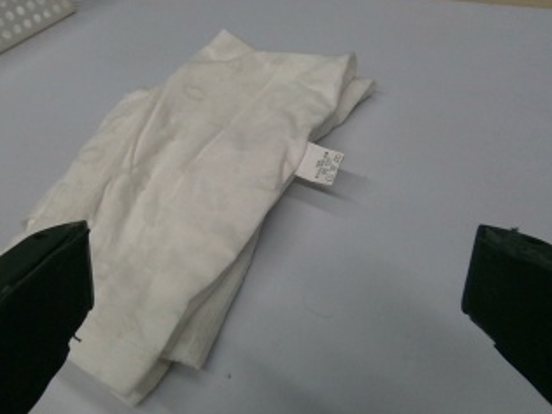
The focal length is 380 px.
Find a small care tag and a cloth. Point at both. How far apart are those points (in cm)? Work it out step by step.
Small care tag: at (324, 165), depth ≈ 21.0 cm
Cloth: at (191, 212), depth ≈ 20.7 cm
Difference across the image ≈ 7.7 cm
Depth difference = 21.0 - 20.7 = 0.3 cm
Straight-line distance = sqrt(difference across the image^2 + depth difference^2) = sqrt(7.7^2 + 0.3^2) = 7.7 cm
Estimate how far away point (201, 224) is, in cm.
20.0
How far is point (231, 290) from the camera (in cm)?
18.3
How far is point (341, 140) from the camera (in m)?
0.247
